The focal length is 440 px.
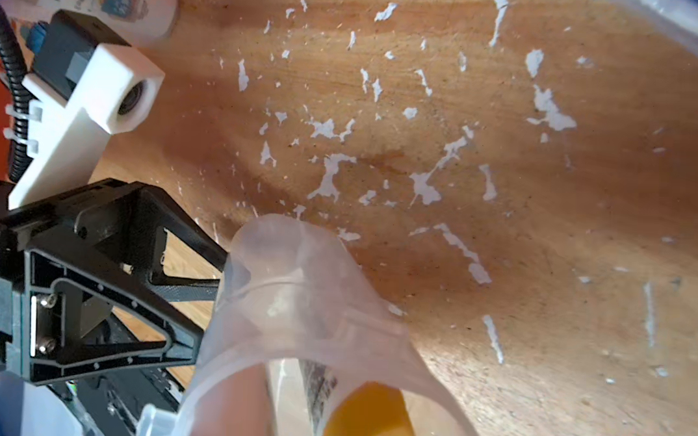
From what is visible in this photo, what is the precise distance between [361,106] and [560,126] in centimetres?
8.8

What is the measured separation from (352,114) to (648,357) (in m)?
0.150

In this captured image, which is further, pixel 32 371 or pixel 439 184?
pixel 439 184

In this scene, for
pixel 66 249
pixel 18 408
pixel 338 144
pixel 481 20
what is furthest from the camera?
pixel 18 408

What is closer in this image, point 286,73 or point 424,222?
point 424,222

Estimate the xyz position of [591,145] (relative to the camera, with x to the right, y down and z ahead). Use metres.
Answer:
(0.085, -0.025, 0.192)

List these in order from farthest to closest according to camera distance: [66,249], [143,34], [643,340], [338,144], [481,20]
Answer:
1. [143,34]
2. [338,144]
3. [481,20]
4. [643,340]
5. [66,249]

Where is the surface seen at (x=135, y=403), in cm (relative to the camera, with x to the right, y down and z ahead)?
(-19.7, 16.2, 36.9)

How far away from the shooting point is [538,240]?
20.1cm

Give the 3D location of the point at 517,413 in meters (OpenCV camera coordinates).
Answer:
(0.065, 0.076, 0.207)

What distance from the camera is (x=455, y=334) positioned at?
0.219m

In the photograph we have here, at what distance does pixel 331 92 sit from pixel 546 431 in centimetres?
17.5

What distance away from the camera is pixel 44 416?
0.484 meters

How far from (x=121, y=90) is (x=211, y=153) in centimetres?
14.9

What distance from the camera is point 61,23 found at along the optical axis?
0.152 metres

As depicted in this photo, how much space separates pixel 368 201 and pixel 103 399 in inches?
13.97

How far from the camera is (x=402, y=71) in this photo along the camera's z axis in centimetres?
22.7

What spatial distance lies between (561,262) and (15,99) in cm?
23.3

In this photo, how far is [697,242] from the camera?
0.179 m

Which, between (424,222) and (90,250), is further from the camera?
(424,222)

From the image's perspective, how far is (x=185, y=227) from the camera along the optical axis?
0.207m

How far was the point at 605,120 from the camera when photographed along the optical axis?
0.622 ft

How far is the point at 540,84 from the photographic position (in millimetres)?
199
